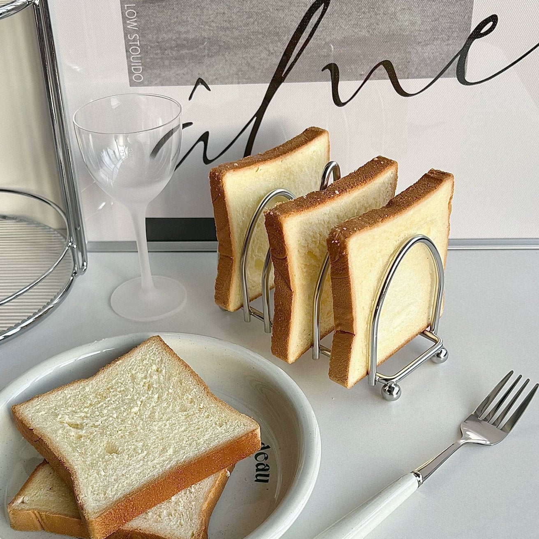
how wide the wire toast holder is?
9.5 cm
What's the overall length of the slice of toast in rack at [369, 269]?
13.1 cm
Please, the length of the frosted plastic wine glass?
14.3 cm
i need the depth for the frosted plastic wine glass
57.1 cm
